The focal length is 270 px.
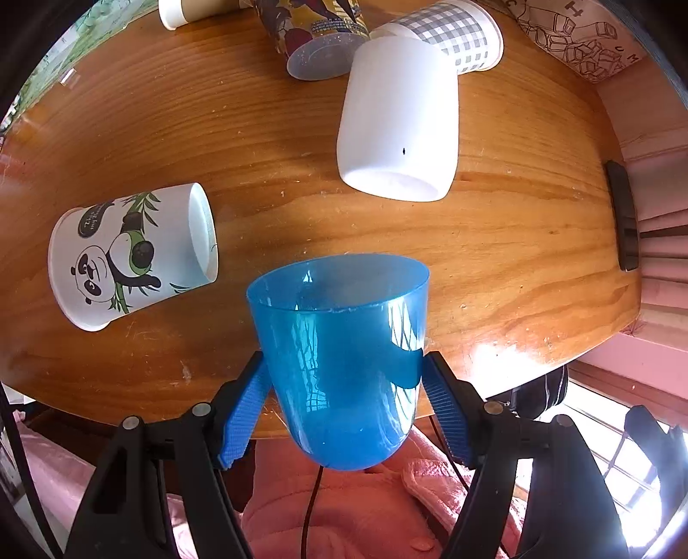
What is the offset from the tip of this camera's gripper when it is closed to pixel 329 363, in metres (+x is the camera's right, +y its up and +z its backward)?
(-0.005, 0.010, 0.047)

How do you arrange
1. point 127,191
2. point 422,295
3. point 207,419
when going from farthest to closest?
point 127,191
point 422,295
point 207,419

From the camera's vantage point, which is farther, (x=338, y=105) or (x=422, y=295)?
(x=338, y=105)

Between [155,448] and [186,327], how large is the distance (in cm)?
10.0

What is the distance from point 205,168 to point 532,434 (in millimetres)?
208

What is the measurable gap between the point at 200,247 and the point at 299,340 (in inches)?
2.55

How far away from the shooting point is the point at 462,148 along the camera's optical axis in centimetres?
15.9

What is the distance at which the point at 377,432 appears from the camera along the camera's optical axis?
9.6cm

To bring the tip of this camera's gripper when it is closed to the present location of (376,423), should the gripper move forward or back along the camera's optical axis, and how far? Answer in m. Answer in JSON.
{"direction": "back", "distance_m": 0.036}

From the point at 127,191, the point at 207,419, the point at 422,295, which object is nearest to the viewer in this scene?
the point at 207,419

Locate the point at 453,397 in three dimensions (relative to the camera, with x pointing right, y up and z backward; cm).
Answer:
(3.7, -3.8, -8.0)

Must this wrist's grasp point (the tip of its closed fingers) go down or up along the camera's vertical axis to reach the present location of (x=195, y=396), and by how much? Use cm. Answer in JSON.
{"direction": "down", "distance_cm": 3.9}

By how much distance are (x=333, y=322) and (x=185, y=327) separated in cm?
11.8

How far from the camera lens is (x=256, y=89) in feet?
0.452

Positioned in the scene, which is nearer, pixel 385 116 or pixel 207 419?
pixel 207 419

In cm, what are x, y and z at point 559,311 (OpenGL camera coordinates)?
(19.5, -2.1, -18.2)

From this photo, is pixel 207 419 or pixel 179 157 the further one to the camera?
pixel 179 157

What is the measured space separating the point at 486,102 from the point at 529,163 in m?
0.064

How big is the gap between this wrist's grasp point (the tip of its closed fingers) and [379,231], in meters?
0.076

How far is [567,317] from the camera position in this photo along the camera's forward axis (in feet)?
0.606

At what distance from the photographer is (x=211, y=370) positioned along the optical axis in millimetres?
148

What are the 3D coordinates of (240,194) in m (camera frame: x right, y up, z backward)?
(-0.063, 0.056, -0.143)

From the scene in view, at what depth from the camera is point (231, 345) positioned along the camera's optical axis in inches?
5.85

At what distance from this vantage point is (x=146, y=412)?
0.142m

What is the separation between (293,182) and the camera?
0.482ft

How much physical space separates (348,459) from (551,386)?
2.011ft

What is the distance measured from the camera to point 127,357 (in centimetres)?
13.8
